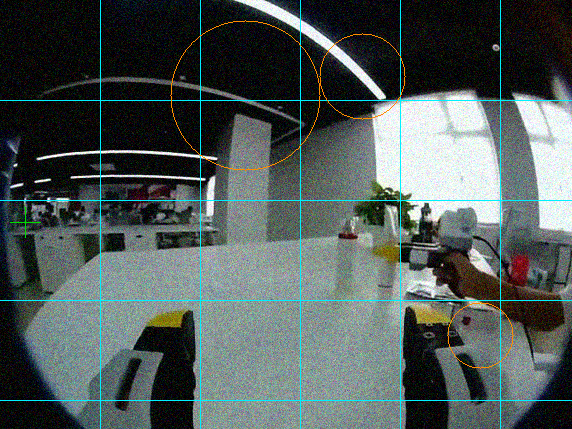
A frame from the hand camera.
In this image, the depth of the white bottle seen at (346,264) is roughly 0.40 meters.
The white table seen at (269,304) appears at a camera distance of 0.34 meters.
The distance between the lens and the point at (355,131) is 2.54 meters.
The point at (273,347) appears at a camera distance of 0.21 meters.
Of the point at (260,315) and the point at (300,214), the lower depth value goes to the point at (260,315).
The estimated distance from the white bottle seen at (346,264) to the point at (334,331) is 0.18 meters.
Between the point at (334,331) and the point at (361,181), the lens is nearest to the point at (334,331).
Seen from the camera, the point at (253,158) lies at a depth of 2.87 meters.
